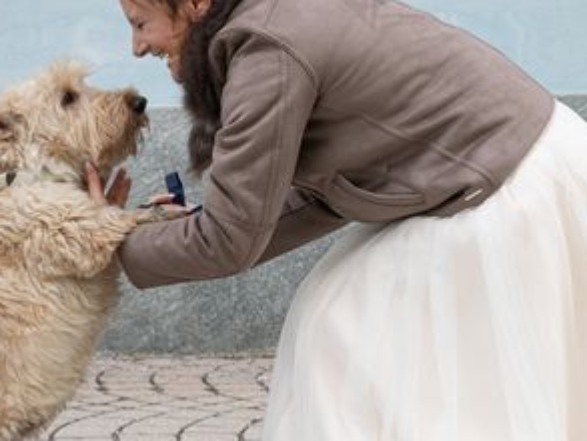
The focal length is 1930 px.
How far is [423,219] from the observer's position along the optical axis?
4705 millimetres

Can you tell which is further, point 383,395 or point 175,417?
point 175,417

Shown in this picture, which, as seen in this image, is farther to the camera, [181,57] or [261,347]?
[261,347]

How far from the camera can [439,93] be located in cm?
461

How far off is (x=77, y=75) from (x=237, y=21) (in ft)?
1.88

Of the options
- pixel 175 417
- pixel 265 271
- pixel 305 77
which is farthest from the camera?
pixel 265 271

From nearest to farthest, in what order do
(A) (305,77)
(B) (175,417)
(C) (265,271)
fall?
(A) (305,77) < (B) (175,417) < (C) (265,271)

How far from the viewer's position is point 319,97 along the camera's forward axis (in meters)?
4.58

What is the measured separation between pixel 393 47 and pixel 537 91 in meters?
0.42

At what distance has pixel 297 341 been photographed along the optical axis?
4822 millimetres

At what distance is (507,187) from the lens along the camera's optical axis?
4.66 meters

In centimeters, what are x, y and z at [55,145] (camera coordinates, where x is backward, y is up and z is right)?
(-488, 19, -60)

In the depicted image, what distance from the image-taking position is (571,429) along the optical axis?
15.2 feet

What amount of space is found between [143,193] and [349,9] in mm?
4221

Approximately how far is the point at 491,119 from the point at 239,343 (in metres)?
4.35

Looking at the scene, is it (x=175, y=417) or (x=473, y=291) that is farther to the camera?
(x=175, y=417)

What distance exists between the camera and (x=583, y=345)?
4684 millimetres

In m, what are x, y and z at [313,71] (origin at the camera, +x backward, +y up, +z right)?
(-4.52, 0.35, 0.05)

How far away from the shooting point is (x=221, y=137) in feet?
15.0

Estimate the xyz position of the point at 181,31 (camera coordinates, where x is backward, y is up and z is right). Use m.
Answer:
(-4.74, 0.46, -0.27)

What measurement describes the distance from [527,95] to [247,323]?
4.26 meters

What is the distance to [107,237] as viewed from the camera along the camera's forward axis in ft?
15.7

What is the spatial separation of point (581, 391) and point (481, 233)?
18.2 inches
